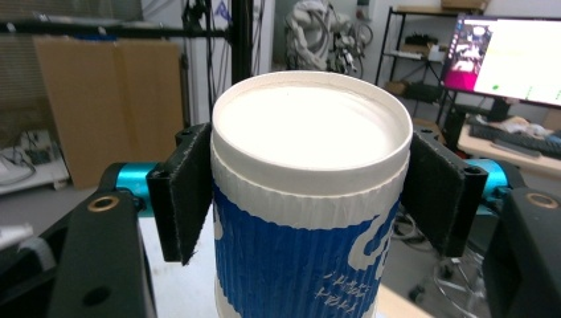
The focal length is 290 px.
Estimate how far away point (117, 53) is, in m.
1.684
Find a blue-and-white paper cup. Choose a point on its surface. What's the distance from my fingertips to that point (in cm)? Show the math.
Where the fingertips would meet: pixel (303, 175), depth ≈ 11.2 cm
Blue-and-white paper cup: pixel (312, 133), depth ≈ 8.5 cm
Ahead = object depth − fingertip depth = 8.5 − 11.2 = -2.7 cm
Right of the fingertips ≈ 0.1 cm
Down from the fingertips ≈ -1.4 cm
Total distance = √(ahead² + right² + down²) = √((-2.7)² + 0.1² + (-1.4)²) = 3.0 cm
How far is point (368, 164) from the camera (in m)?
0.069
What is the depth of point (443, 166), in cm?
7.8
